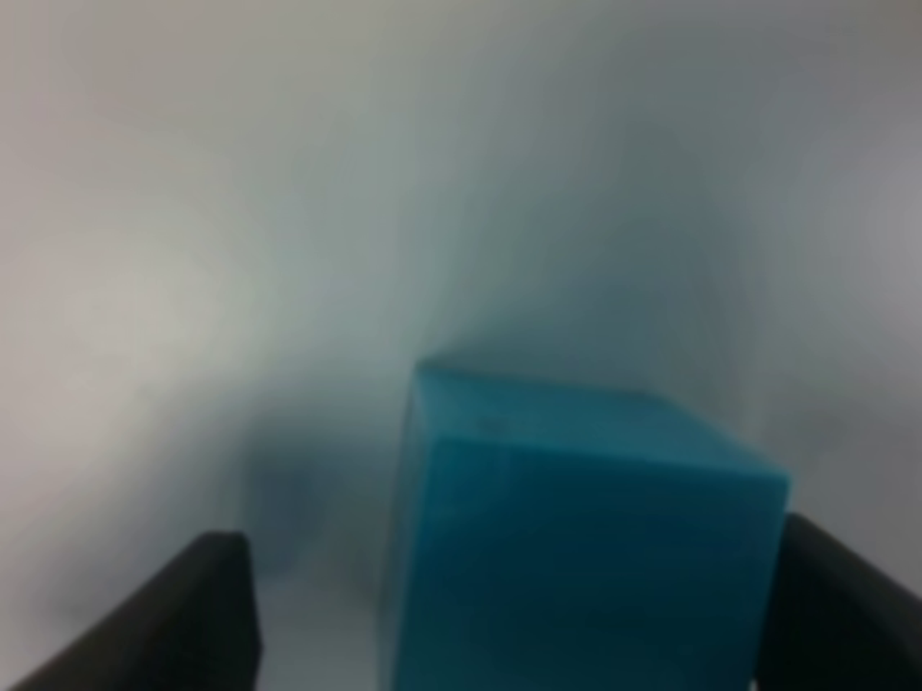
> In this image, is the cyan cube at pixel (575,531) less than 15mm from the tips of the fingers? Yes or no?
no
